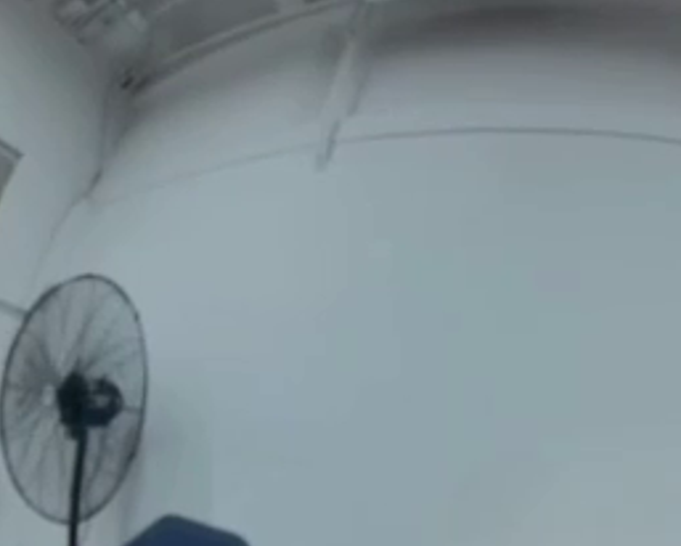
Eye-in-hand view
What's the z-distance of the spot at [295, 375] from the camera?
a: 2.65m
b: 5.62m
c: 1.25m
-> c
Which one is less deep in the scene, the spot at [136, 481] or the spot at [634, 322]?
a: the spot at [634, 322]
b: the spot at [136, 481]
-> a
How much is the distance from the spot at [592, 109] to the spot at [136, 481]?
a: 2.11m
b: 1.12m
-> a
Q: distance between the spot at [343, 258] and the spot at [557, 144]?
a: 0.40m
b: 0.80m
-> b
